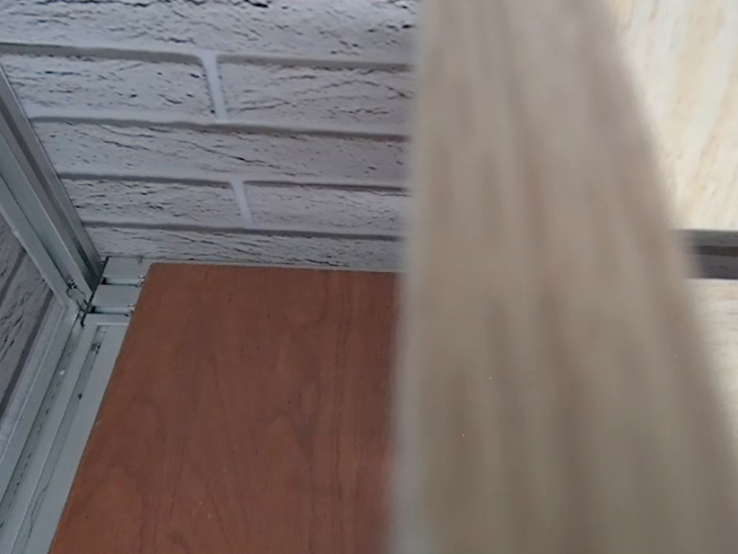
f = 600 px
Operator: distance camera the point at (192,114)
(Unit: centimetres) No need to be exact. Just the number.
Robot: 46
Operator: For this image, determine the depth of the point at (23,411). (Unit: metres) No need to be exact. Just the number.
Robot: 0.50
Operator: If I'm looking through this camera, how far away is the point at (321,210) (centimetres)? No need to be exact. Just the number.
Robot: 51
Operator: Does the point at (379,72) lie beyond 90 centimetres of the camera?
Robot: No
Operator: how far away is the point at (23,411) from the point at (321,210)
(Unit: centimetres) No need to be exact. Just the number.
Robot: 27
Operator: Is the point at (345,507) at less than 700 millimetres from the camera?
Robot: Yes
